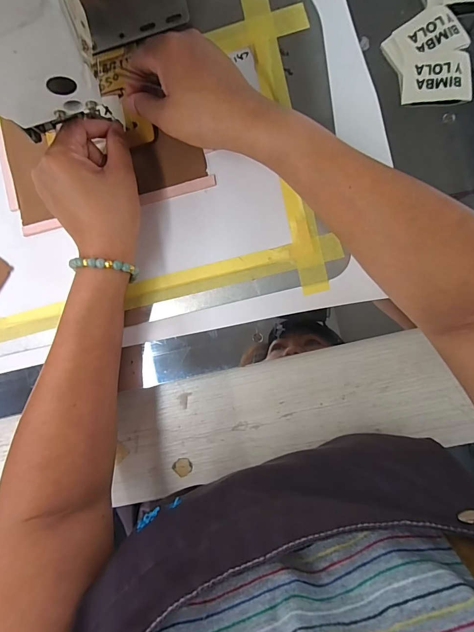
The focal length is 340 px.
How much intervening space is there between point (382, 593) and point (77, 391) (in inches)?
9.43

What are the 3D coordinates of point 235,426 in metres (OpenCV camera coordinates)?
(-0.001, 0.109, 0.342)

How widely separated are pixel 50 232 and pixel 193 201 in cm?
15.1

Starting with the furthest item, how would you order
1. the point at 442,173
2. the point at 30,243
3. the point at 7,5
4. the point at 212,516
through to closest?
the point at 30,243, the point at 442,173, the point at 212,516, the point at 7,5

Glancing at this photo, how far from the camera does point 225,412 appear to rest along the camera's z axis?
0.34m

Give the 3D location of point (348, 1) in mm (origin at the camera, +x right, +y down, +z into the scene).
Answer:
(100, -283, 298)

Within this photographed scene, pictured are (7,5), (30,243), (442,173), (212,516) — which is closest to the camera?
(7,5)

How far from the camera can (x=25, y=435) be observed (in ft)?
0.89

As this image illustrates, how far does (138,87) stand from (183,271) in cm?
16.5

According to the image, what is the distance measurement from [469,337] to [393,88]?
0.23 meters

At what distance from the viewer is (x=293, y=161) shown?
0.25 meters

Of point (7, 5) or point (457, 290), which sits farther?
point (457, 290)

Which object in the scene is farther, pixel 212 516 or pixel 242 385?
pixel 242 385

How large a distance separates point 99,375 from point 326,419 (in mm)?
210

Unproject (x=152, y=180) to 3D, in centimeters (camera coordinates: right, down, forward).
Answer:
(-8.0, -12.8, 32.2)

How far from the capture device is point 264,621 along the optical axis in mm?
183

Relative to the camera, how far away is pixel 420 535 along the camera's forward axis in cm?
19.6

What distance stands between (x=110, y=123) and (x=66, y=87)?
0.08 meters

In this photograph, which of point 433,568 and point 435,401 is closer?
point 433,568

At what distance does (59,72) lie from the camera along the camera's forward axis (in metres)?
0.21

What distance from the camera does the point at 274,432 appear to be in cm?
33.8

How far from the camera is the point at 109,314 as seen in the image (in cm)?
29.2

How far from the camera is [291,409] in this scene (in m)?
0.33
